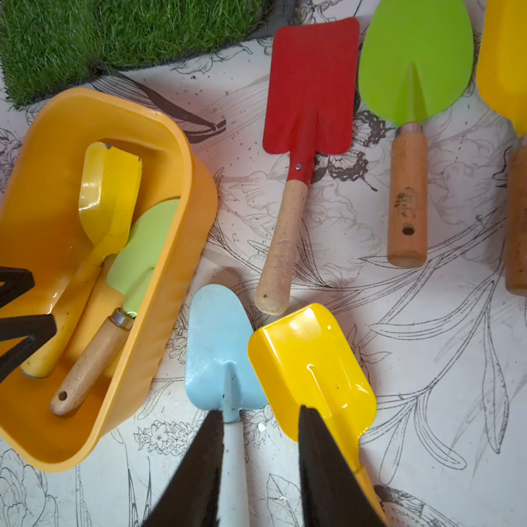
Q1. A scanner reads this picture one horizontal line at a time, beginning with the bottom line. Which of the red shovel at (x=314, y=52) or the blue shovel at (x=220, y=377) does it reach first?
A: the blue shovel B: the red shovel
A1. A

Q2. For an arm entering from the right edge of the camera's view, which of the red shovel at (x=314, y=52) or the blue shovel at (x=220, y=377) is first in line?
A: the red shovel B: the blue shovel
A2. A

